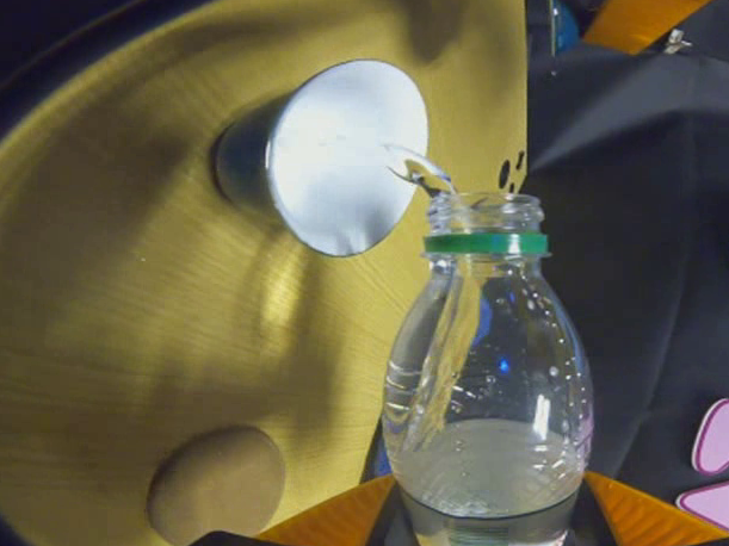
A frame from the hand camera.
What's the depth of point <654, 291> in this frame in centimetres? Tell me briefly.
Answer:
Somewhere near 37.2 cm.
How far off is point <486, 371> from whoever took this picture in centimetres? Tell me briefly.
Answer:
Its depth is about 8.6 cm.
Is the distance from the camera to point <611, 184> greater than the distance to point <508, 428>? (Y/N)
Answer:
Y.
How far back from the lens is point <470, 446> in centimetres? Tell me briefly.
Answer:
I'd say 8.4 cm.
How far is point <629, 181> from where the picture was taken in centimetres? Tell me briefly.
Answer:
45.8 cm.
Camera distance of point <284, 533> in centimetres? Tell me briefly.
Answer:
Around 8.2 cm.
